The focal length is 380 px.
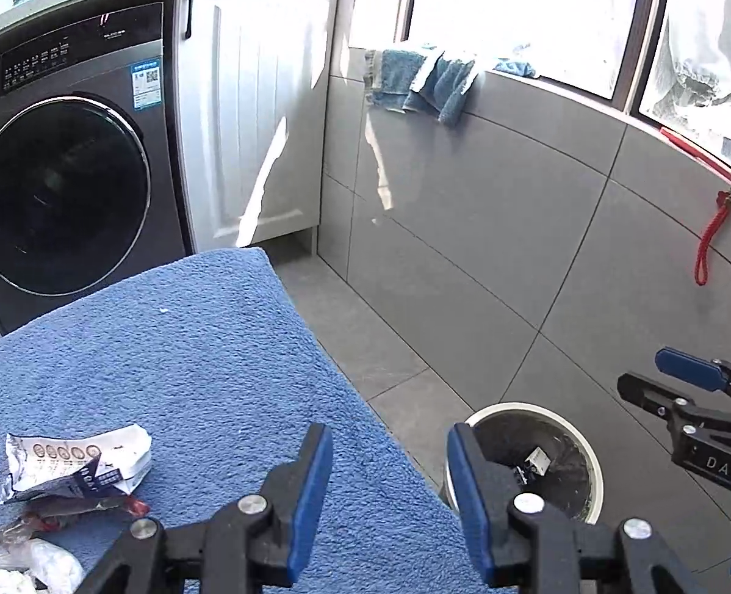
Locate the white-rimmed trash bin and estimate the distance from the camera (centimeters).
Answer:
(524, 408), 51.9 centimeters

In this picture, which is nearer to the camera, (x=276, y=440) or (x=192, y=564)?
(x=192, y=564)

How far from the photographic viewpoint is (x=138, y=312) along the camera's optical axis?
12.62 inches

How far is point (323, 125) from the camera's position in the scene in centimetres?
96.9

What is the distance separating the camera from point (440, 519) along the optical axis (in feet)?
0.672

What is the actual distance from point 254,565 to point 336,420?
0.660 feet

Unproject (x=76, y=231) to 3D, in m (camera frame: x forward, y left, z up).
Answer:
(0.668, 0.667, 0.171)

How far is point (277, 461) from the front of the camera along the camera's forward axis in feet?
0.752

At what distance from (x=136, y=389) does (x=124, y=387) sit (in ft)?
0.045

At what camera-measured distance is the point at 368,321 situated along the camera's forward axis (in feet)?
3.374

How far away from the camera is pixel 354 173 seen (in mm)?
938

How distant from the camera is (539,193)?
20.52 inches

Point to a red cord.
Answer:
[715, 225]

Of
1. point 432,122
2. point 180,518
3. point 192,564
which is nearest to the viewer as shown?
point 192,564

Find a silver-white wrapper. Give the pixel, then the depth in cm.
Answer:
[78, 461], 16.3 cm

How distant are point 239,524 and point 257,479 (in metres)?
0.172

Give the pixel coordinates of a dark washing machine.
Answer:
[60,185]

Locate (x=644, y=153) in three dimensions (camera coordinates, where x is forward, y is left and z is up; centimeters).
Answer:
(35.7, -34.9, 19.6)

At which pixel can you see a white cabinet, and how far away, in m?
(254, 106), 0.826 m

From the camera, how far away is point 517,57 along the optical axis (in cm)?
57.9

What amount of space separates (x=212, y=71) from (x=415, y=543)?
93.6cm

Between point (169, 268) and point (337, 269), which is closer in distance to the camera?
point (169, 268)
